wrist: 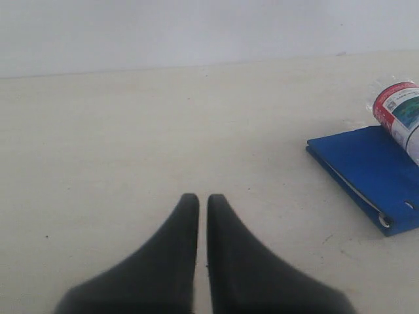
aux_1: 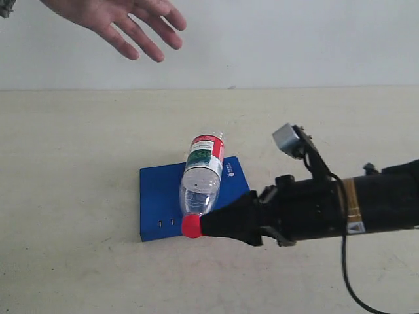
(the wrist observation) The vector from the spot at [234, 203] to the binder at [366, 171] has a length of 15.5 centimeters.
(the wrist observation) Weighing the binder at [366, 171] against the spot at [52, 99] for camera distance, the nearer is the binder at [366, 171].
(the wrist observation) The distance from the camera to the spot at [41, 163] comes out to 43.6 centimeters.
